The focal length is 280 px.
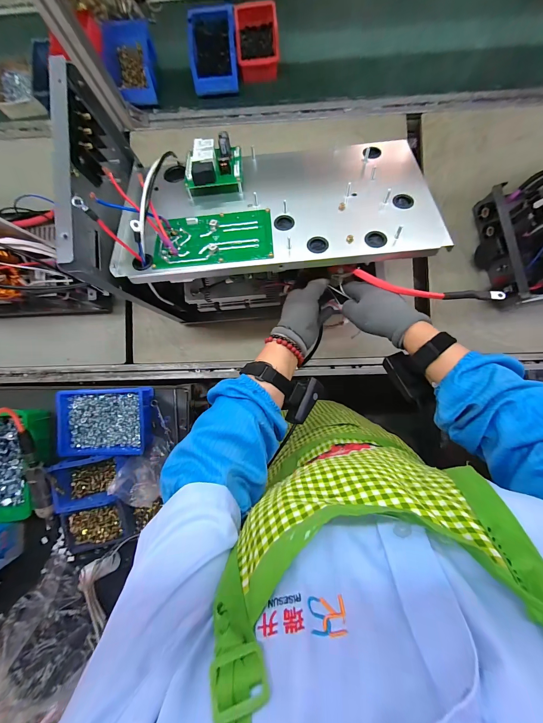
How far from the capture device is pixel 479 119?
0.67 m

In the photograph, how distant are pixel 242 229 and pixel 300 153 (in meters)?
0.51

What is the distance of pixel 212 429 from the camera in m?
0.32

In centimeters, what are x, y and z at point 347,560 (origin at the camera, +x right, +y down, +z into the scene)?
(5.0, 13.1, 18.1)

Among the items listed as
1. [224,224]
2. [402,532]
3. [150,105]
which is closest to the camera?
[402,532]

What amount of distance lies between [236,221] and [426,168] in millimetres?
576

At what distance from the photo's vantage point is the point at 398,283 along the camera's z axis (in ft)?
2.27

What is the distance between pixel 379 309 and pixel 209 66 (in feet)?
2.58

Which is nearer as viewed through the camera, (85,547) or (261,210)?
(261,210)

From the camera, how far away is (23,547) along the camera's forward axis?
644 mm

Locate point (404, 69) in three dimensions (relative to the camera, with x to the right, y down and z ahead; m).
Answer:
(0.326, -0.715, 0.673)

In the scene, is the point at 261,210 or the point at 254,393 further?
the point at 261,210

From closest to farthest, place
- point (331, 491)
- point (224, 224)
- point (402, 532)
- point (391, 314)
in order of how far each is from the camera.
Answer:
point (402, 532) < point (331, 491) < point (391, 314) < point (224, 224)

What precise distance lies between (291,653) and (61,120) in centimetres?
51.8

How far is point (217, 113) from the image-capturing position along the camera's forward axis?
699mm

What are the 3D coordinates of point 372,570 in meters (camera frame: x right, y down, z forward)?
(0.064, 0.133, 0.174)

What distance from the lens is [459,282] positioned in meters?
0.66

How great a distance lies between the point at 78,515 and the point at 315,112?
1119 mm

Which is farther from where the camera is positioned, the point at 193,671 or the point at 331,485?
the point at 331,485

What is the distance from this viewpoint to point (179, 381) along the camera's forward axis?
0.70 metres

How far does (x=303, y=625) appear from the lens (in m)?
0.15

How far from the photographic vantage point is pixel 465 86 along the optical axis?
689mm

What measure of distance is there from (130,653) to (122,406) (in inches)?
21.80
